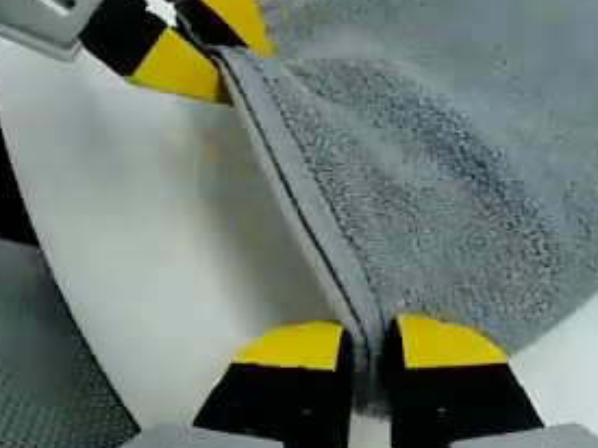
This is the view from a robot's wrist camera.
The range from the camera to the surface at <401, 70> is 7.2 inches.
The surface at <496, 351> sits 3.5 inches from the camera.
Seen from the camera, the surface at <279, 244> lies at a depth of 7.2 inches.
The surface at <27, 151> has a depth from the camera of 8.6 inches.
The surface at <309, 38> appears at a camera distance of 7.9 inches.
